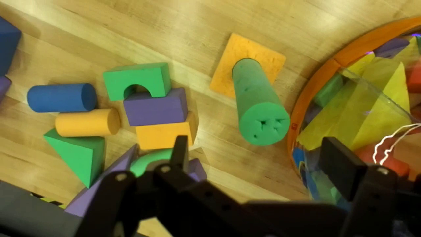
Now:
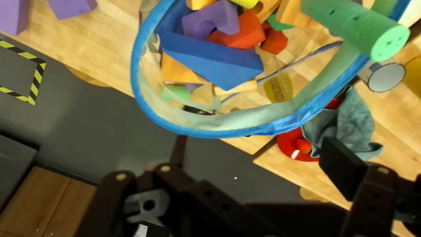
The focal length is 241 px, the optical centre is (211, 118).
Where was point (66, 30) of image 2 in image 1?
hidden
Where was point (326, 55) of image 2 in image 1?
out of view
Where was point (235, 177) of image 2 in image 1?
out of view
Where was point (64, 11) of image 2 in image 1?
hidden
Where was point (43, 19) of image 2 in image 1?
hidden
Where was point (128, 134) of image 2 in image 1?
out of view
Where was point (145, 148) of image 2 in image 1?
out of view
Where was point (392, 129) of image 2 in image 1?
out of view
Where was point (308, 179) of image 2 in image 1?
out of view
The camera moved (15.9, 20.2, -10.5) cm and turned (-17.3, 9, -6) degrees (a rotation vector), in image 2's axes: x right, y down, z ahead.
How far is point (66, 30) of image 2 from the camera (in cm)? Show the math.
Match in image 1: hidden, so can't triangulate
Depth ≈ 53.2 cm
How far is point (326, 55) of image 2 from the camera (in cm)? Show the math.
Match in image 1: out of view, so can't triangulate
Depth ≈ 58.5 cm
